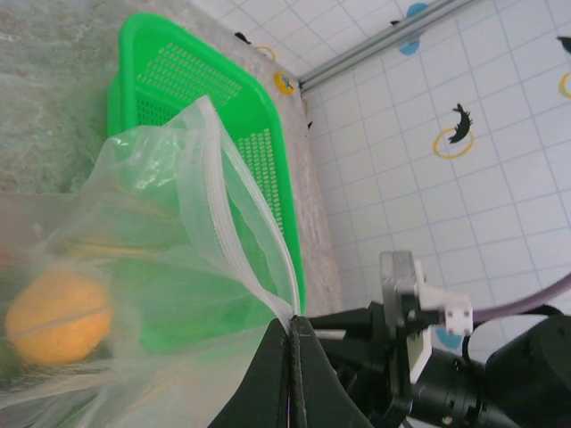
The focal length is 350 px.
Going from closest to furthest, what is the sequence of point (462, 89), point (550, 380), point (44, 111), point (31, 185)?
point (550, 380) → point (31, 185) → point (44, 111) → point (462, 89)

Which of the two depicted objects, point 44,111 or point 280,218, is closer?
point 44,111

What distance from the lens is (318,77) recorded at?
912mm

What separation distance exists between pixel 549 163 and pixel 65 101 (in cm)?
78.4

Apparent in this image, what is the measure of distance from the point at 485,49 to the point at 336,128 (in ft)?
1.178

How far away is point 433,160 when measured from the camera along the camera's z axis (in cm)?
76.4

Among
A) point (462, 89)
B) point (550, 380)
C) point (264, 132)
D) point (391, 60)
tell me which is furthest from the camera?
point (391, 60)

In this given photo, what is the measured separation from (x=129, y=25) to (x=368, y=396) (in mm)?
406

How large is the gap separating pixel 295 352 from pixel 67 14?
1.646 ft

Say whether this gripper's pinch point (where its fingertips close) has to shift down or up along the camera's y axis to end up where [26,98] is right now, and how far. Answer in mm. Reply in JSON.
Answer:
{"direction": "up", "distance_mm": 151}

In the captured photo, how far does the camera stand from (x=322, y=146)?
924mm

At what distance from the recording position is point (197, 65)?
46.0 cm

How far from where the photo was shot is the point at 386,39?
0.811 meters

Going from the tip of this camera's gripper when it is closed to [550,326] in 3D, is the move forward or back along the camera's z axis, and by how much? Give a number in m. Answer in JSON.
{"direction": "forward", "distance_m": 0.120}

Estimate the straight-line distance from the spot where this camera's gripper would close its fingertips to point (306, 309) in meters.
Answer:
0.573

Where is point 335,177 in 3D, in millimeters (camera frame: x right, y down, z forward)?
(132, -97, 896)

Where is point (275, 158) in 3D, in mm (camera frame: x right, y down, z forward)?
(-14, -87, 532)

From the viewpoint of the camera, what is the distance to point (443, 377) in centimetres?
25.4

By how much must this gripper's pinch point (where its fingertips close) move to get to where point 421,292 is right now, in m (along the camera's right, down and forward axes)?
(0.085, 0.015, 0.124)

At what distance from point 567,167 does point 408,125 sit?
0.311 meters

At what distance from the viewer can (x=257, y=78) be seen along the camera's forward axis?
0.730 meters

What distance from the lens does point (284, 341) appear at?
77 millimetres

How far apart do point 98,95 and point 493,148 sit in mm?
705

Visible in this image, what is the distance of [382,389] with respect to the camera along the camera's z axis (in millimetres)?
241

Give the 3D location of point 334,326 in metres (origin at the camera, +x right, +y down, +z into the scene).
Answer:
(0.040, 0.088, 0.278)

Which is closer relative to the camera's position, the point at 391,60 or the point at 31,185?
the point at 31,185

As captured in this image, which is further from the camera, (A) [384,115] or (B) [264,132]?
(A) [384,115]
